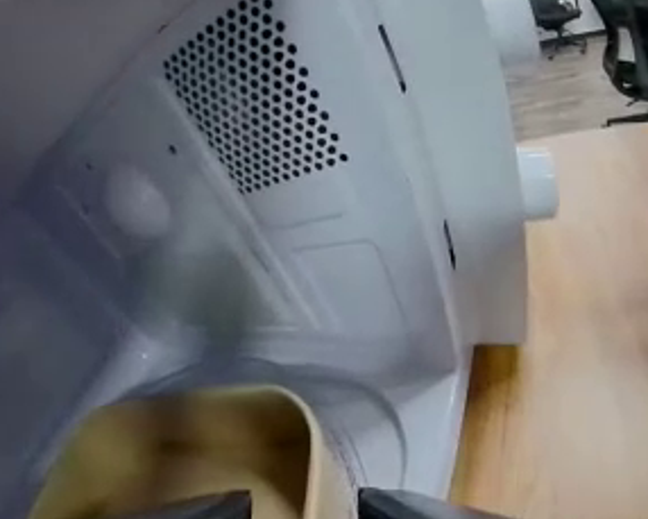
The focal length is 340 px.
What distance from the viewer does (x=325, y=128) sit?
0.112 m

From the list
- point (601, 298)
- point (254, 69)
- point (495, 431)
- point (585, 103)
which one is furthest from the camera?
point (585, 103)

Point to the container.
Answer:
(175, 452)

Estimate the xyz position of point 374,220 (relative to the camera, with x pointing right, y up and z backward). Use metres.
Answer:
(0.019, 0.015, -0.128)

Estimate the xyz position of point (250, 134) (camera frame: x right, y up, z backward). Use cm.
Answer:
(-2.6, 4.5, -12.1)

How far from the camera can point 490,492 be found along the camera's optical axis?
0.461 ft

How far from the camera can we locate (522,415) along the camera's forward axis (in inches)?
6.57

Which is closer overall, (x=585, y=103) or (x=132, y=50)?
(x=132, y=50)

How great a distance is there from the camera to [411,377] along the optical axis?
0.536 ft

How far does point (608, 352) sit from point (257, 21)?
24.1 cm

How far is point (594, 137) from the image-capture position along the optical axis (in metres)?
0.368

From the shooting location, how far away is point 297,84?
10.5cm

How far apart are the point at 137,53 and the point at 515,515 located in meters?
0.259

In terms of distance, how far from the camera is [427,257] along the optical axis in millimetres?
131

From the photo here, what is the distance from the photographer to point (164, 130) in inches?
5.22

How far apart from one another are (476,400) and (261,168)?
17.6 centimetres

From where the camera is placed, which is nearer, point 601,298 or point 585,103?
point 601,298

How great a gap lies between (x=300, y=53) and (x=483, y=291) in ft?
0.470
